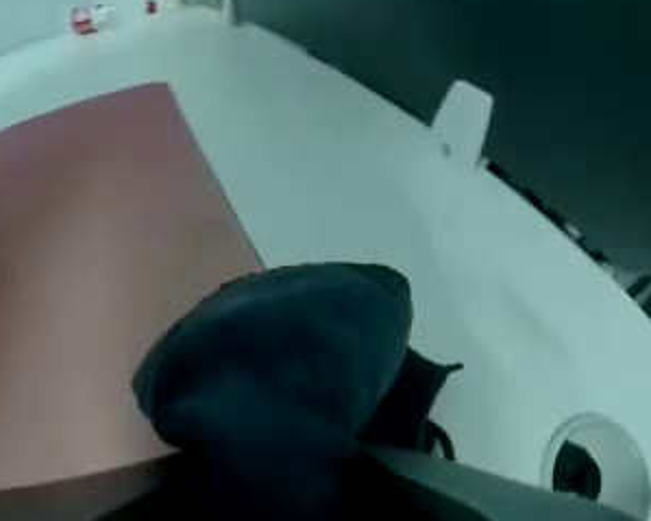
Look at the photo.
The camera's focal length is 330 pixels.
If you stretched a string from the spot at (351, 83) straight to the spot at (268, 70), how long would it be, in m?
Roughly 0.097 meters
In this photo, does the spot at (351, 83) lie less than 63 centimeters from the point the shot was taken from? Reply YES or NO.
YES
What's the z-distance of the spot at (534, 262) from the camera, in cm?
Roughly 17.2 centimeters
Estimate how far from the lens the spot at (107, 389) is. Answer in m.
Roughly 0.115 meters
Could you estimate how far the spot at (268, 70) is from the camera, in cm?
Roughly 34.0 centimeters
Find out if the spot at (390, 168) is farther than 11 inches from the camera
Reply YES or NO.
NO
